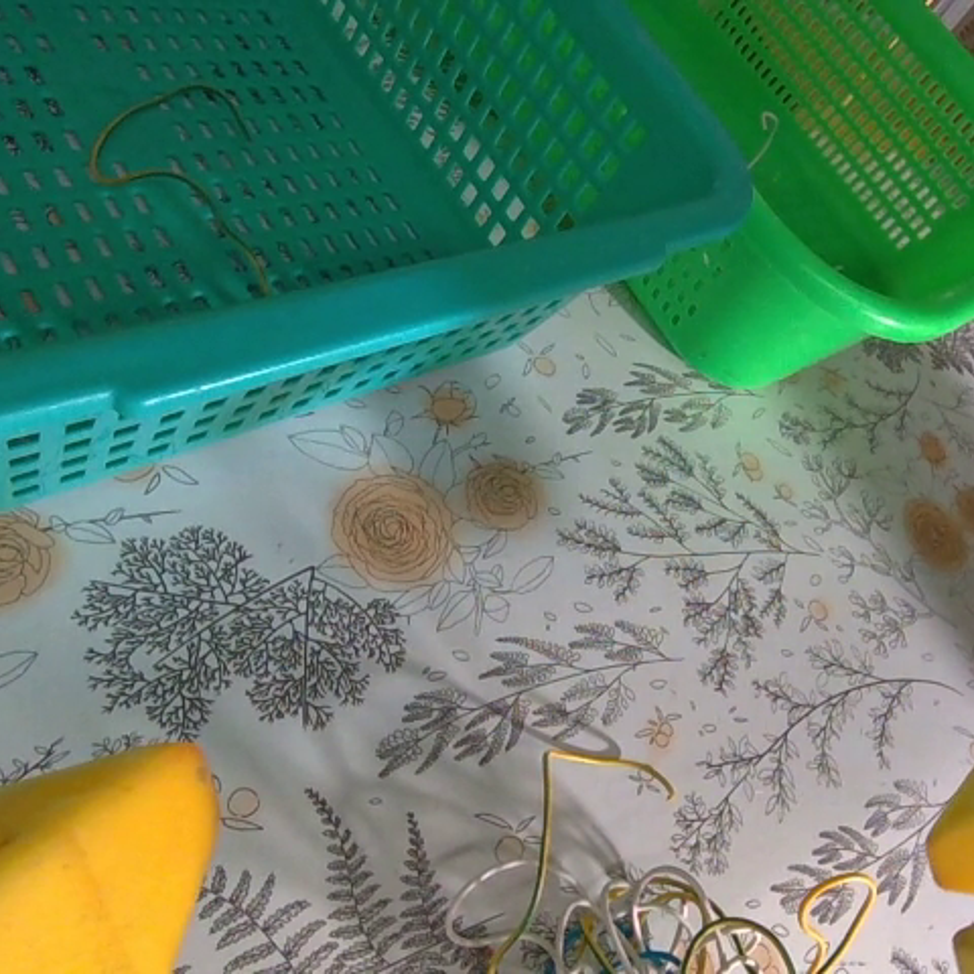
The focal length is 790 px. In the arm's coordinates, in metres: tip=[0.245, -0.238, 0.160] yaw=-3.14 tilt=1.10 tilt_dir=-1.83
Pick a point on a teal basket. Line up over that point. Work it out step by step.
Teal basket: pixel (179, 143)
Going straight down, the gripper lands at: (351, 902)
Error right in the picture: about -0.104 m
Error up in the picture: about 0.239 m
Picture right, in the arm's axes = (cos(yaw), sin(yaw)) = (cos(-3.14), sin(-3.14)) = (-1.000, -0.002)
Picture up, in the arm's axes = (-sin(yaw), cos(yaw)) = (0.002, -1.000)
Move = error right * picture right + error up * picture up = -0.104 * (-1.000, -0.002) + 0.239 * (0.002, -1.000) = (0.104, -0.239) m
New position = tip + move = (0.245, -0.238) + (0.104, -0.239) = (0.349, -0.477) m
Distance to move = sqrt(0.104^2 + (-0.239)^2) = 0.261 m
Lined up already (within 0.02 m)? 0.261 >= 0.02, so no
